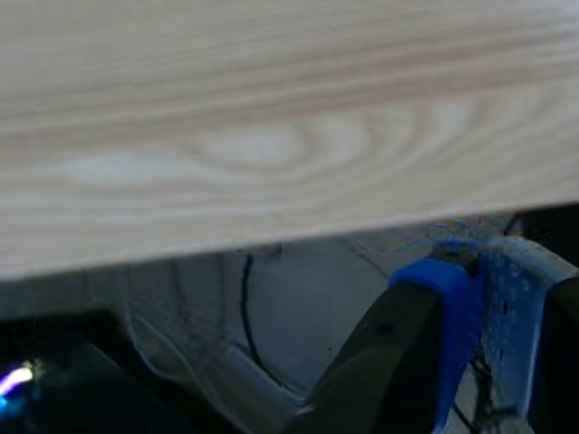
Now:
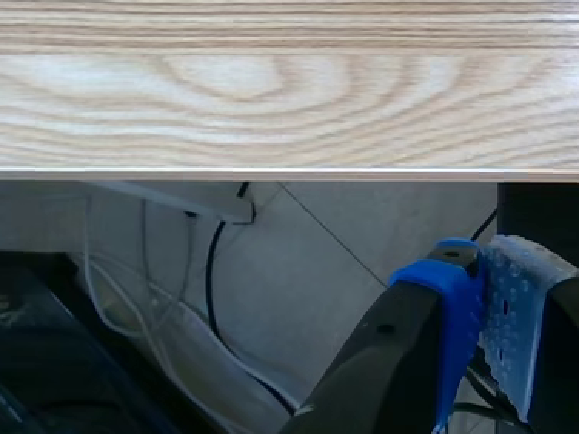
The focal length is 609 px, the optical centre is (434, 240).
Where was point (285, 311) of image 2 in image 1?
[323, 335]
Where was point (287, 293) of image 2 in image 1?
[322, 317]
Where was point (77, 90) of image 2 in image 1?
[116, 183]
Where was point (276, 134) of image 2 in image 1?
[307, 199]
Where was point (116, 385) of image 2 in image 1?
[172, 429]
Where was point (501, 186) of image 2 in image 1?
hidden
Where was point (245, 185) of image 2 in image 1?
hidden
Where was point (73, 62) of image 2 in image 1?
[108, 158]
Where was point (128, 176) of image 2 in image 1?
[174, 256]
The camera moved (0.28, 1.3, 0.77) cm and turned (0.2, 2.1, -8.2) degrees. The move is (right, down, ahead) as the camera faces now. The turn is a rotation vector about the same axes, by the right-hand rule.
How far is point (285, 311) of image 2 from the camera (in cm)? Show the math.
Match in image 1: (323, 335)
Lens distortion: small
Corrected for the turn = (323, 335) rotated by (-0.2, -2.1, 8.2) degrees = (287, 319)
Shift in y = 319 - 311 = 8 px, too small to triangulate
Depth by eye ≈ 91.3 cm
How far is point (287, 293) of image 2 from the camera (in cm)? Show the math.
Match in image 1: (322, 317)
Lens distortion: small
Corrected for the turn = (322, 317) rotated by (-0.2, -2.1, 8.2) degrees = (289, 301)
Shift in y = 301 - 293 = 8 px, too small to triangulate
Depth by eye ≈ 91.4 cm
